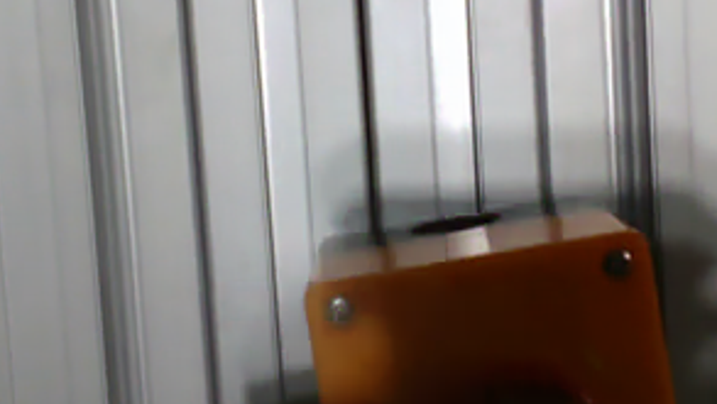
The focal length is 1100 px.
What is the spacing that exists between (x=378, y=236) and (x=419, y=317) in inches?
2.09

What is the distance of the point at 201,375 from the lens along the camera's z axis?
29.0cm

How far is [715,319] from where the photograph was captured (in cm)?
28.8

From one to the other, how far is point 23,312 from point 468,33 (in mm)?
135

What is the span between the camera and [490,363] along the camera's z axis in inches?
8.85

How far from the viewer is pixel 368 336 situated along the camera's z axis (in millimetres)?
226

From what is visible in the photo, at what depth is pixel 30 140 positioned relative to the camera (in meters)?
0.282

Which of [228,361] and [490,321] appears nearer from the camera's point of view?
[490,321]

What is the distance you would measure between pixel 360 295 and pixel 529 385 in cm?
3.8

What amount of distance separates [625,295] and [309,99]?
97 millimetres

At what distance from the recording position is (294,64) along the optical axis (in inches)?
10.99

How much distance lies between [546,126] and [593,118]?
1.2cm

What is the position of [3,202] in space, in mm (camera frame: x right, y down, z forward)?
(-91, 0, 284)

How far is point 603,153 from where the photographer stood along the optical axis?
0.282 m

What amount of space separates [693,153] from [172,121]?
0.133 meters

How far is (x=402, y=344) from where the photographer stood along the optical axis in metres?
0.225

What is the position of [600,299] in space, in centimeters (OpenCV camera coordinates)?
(4.9, 2.0, 22.5)

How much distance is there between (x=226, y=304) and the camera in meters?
0.287

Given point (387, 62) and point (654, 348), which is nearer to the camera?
point (654, 348)

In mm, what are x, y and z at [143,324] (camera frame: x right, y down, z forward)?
(-56, 32, 288)
